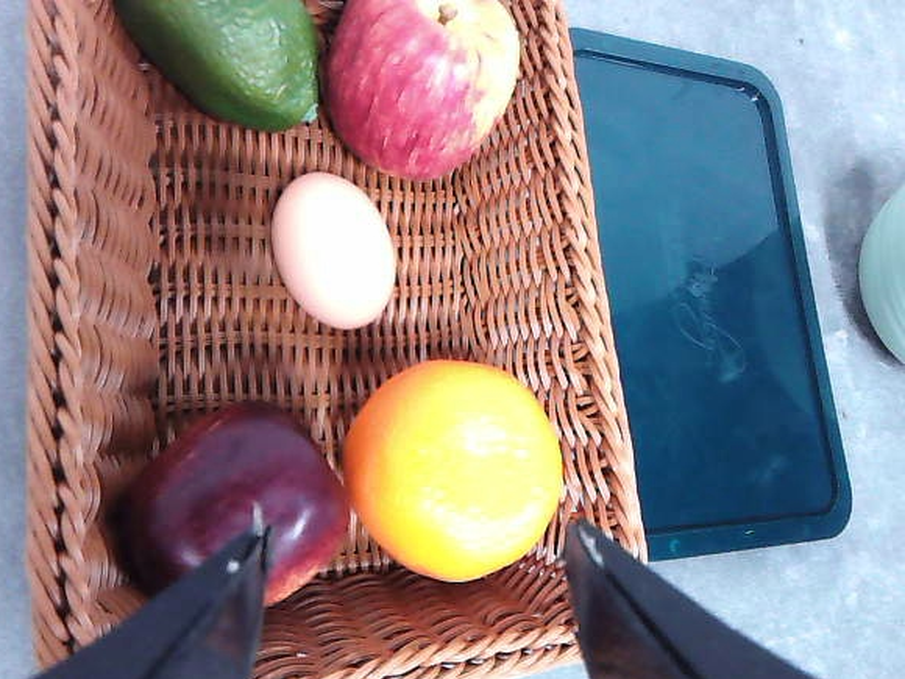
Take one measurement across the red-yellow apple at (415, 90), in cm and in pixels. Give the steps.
True size: about 7.2 cm
Edges: (323, 90), (514, 90)
Size in pixels = 514 - 323 = 191 px
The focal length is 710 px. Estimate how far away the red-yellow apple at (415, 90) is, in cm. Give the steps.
Distance = focal length * true size / size in pixels = 710 * 7.2 / 191 = 26.8 cm
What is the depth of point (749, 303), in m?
0.39
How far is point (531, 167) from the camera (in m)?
0.30
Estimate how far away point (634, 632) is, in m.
0.09
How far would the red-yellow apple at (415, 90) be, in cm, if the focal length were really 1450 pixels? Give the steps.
Distance = focal length * true size / size in pixels = 1450 * 7.2 / 191 = 54.7 cm
